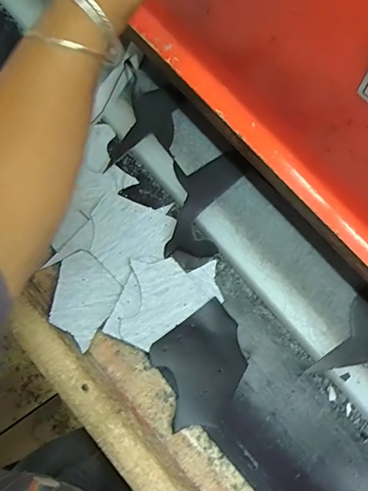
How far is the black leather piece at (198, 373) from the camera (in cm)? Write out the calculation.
Endpoints: (183, 321), (217, 425)
Actual size ≈ 12.3 cm
Size in the image = √((217 - 183)² + (425 - 321)²) = 109 px
Focal length ≈ 400 px
Depth = focal length · actual size / size in the image = 400 · 12.3 / 109 = 45.1 cm
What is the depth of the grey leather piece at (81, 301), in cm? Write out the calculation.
Endpoints: (102, 264), (57, 328)
Actual size ≈ 8.7 cm
Size in the image = √((102 - 57)² + (328 - 264)²) = 78 px
Depth = focal length · actual size / size in the image = 400 · 8.7 / 78 = 44.6 cm
